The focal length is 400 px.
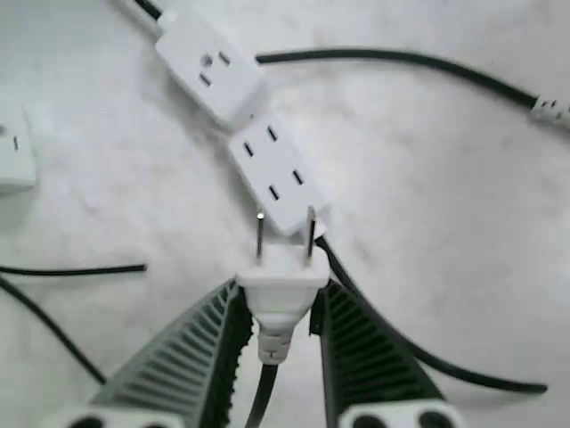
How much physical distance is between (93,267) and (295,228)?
0.334 feet

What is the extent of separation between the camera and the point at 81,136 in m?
0.200

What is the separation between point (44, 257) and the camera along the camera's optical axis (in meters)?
0.200

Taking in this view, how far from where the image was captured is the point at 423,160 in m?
0.187

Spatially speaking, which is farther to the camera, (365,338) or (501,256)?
(501,256)

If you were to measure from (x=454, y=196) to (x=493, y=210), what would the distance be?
0.018 meters

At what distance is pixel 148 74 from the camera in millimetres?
198

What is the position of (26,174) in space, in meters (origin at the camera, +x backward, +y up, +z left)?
(-0.192, 0.017, 0.119)

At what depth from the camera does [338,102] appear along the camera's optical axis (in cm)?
19.1

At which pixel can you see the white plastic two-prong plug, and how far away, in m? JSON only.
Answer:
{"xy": [280, 287], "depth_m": 0.116}

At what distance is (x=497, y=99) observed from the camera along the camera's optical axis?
185 mm

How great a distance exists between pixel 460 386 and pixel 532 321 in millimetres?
42

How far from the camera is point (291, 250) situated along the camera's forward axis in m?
0.127

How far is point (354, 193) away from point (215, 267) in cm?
7.4

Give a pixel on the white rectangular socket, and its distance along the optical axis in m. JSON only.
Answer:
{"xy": [278, 174], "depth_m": 0.177}

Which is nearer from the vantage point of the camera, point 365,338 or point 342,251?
point 365,338

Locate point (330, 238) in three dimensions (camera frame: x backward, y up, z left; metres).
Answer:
(-0.184, -0.013, -0.024)

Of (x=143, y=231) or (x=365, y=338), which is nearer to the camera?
(x=365, y=338)

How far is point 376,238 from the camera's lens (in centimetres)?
18.5
